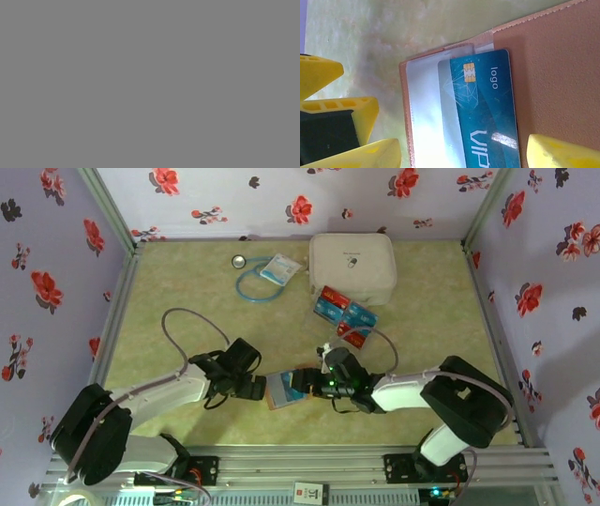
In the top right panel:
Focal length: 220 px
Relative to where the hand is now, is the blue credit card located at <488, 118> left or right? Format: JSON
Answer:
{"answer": "right"}
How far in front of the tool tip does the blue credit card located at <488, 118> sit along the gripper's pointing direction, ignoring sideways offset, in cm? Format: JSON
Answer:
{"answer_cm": 3.1}
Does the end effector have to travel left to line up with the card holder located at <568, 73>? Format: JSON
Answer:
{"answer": false}
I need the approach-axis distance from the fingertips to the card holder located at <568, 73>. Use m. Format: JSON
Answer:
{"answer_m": 0.019}
